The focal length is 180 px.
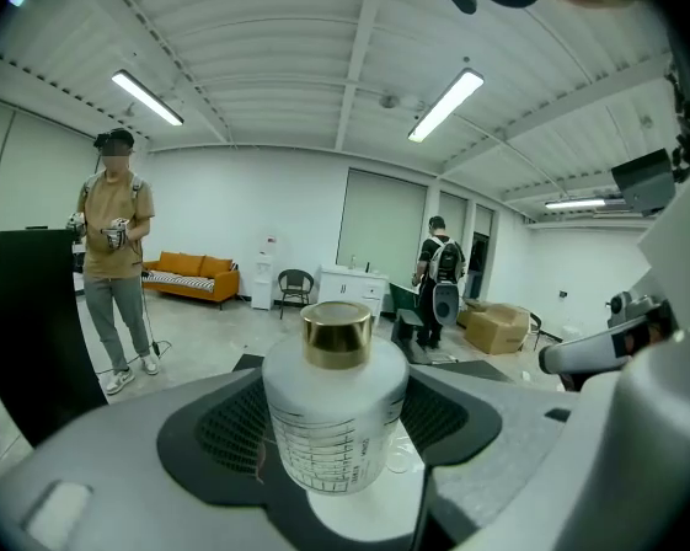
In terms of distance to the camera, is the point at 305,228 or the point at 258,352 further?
the point at 305,228

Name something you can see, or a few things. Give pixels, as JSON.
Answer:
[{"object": "bottle", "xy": [336, 397]}]

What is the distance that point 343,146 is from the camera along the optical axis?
2.682 metres

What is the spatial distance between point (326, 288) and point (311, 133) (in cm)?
249.3

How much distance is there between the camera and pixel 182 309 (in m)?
2.074

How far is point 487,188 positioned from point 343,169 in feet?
9.670

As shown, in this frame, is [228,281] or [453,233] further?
[453,233]

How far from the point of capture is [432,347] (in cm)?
230.0

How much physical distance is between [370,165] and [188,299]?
151.66 inches

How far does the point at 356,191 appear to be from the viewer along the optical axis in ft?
10.281

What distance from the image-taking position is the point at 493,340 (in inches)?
83.32

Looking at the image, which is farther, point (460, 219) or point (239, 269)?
point (460, 219)

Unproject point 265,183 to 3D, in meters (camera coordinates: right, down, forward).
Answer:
(-1.328, -1.548, 2.788)

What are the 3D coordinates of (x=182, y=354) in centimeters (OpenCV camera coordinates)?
(-146.6, 71.8, 126.7)

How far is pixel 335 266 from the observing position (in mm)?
3161

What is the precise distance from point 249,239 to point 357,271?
6.244 ft

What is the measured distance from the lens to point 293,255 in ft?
9.920

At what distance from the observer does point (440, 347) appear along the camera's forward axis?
2.328 m
